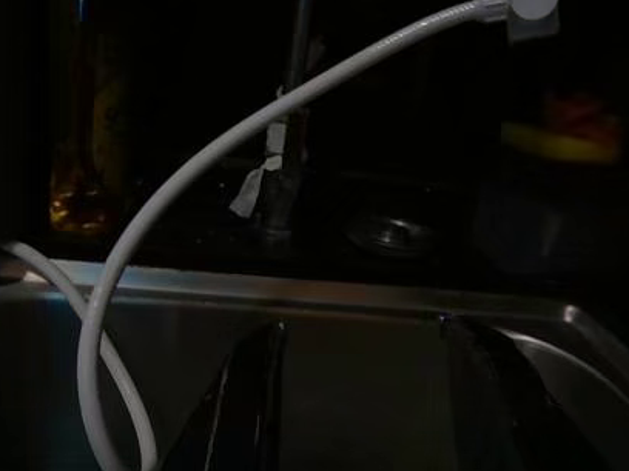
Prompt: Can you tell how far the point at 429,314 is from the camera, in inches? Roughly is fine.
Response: Around 20 in.

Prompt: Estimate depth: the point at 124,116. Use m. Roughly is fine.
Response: Around 0.48 m.

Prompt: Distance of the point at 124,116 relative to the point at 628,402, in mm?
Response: Around 434 mm.

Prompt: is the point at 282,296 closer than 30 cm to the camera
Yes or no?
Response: No.

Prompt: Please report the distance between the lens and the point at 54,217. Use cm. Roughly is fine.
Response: Around 49 cm.

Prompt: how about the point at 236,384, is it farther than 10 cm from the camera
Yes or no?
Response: No.

